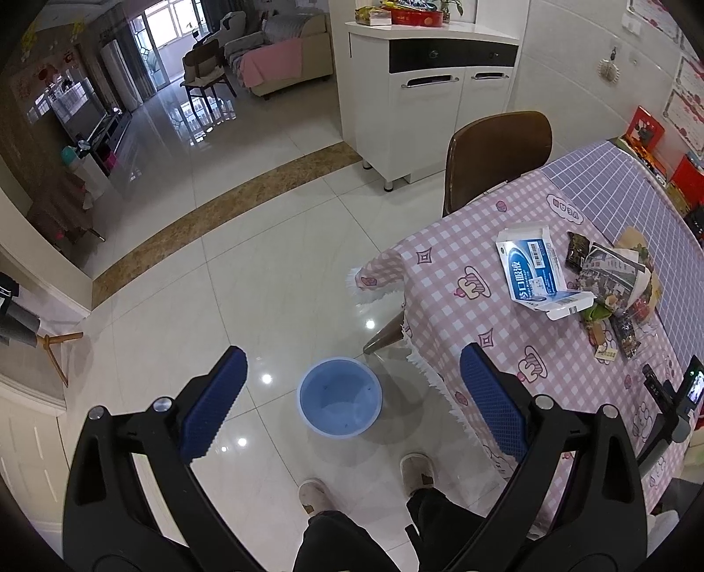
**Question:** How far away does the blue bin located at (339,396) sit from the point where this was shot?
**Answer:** 90.8cm

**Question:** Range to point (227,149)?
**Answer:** 180.2cm

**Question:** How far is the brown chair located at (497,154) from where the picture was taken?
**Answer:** 47.5cm

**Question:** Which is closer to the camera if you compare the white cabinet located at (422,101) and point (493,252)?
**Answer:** point (493,252)

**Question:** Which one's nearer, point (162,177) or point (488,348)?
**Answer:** point (488,348)

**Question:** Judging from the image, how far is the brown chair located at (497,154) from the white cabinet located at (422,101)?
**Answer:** 73.5cm

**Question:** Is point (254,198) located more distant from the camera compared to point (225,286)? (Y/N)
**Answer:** Y

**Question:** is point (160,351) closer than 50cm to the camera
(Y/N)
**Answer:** N

